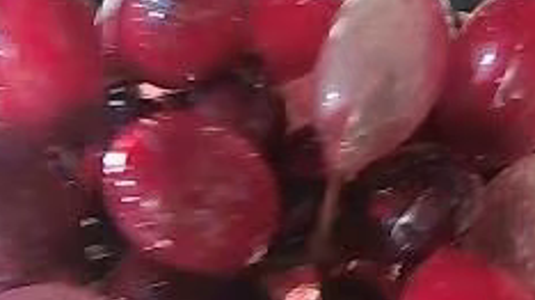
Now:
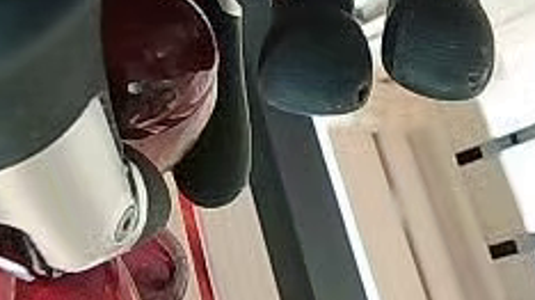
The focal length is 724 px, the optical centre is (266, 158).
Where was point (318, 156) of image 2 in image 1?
hidden
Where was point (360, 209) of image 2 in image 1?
out of view
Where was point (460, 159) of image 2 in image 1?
out of view
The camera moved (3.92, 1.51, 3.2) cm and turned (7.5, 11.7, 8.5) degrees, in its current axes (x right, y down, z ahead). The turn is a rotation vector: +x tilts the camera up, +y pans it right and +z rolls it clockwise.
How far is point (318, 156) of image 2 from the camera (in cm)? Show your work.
Match in image 1: hidden, so can't triangulate
Depth by eye ≈ 50.8 cm
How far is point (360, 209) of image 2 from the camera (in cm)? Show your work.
Match in image 1: out of view, so can't triangulate
Depth by eye ≈ 46.6 cm
